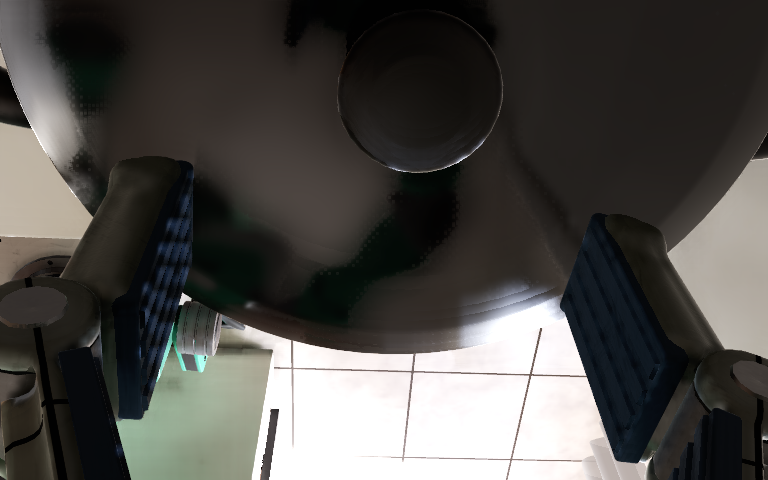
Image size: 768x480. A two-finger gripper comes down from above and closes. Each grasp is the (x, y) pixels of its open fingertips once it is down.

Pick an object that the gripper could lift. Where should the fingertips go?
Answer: [[298, 91], [536, 47]]

